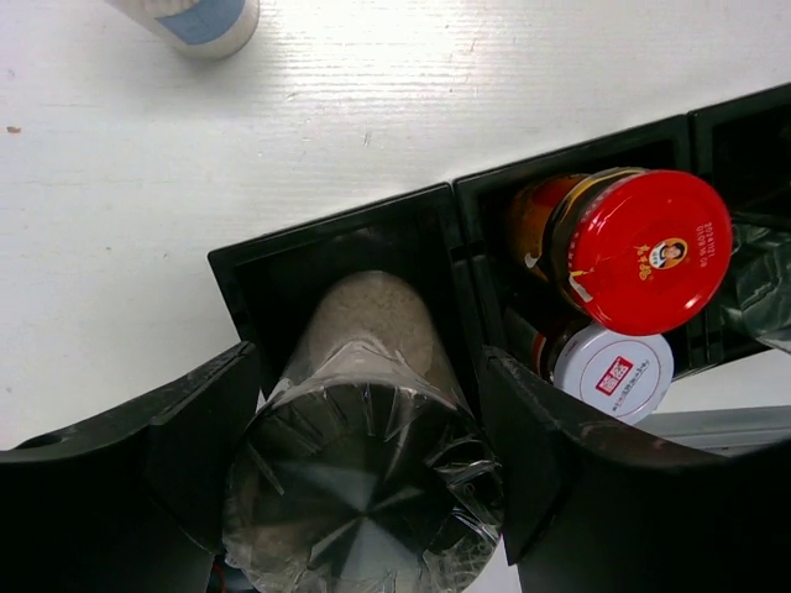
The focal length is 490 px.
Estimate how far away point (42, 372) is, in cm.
31.2
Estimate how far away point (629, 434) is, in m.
0.076
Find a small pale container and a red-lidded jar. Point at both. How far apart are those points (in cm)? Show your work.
Small pale container: pixel (207, 30), depth ≈ 21.5 cm
Red-lidded jar: pixel (633, 241), depth ≈ 18.2 cm
Offset across the image ≈ 20.0 cm
Depth offset = 21.5 - 18.2 = 3.3 cm
Total distance = √(offset across the image² + depth offset²) = √(20.0² + 3.3²) = 20.3 cm
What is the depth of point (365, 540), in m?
0.104
